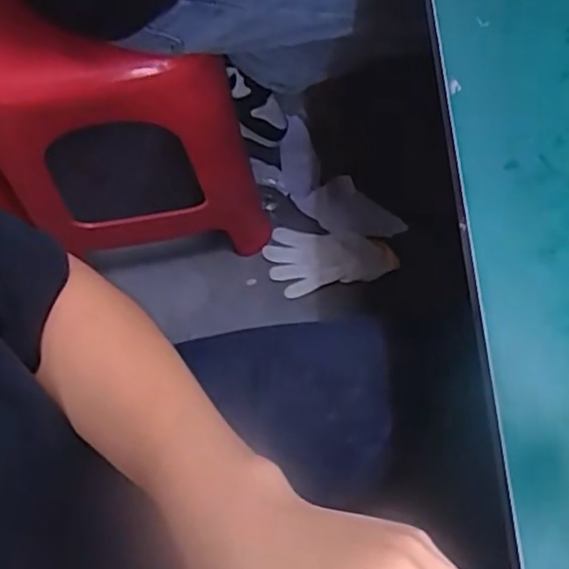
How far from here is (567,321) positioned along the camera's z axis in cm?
32.5

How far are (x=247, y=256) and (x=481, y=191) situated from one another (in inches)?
29.95

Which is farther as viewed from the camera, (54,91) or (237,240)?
(237,240)

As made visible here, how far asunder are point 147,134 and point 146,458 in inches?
24.97

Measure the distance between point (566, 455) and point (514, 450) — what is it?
0.078 feet

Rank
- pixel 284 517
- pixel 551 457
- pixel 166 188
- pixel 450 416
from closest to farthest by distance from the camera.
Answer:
pixel 284 517, pixel 551 457, pixel 450 416, pixel 166 188

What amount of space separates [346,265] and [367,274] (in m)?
0.038

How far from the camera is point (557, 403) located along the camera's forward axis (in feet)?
1.021

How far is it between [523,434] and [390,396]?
227mm

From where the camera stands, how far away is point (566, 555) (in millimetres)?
295

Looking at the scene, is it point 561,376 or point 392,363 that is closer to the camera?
point 561,376

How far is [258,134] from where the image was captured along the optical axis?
977 mm

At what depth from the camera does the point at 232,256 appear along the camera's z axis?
109.5 cm

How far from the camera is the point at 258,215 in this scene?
104.7 centimetres

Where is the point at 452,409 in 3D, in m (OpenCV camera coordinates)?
(0.129, 0.095, 0.513)

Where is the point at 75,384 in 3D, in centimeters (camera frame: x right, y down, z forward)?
(-10.0, 4.8, 33.0)

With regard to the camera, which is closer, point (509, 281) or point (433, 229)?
point (509, 281)

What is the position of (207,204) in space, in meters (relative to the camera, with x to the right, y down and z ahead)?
(-0.104, -0.110, 0.920)

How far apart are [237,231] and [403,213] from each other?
0.297m

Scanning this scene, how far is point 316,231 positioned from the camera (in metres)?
1.101

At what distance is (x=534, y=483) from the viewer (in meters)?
0.304

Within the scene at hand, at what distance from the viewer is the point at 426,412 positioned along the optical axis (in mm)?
519

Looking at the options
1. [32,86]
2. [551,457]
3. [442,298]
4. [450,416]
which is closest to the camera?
[551,457]
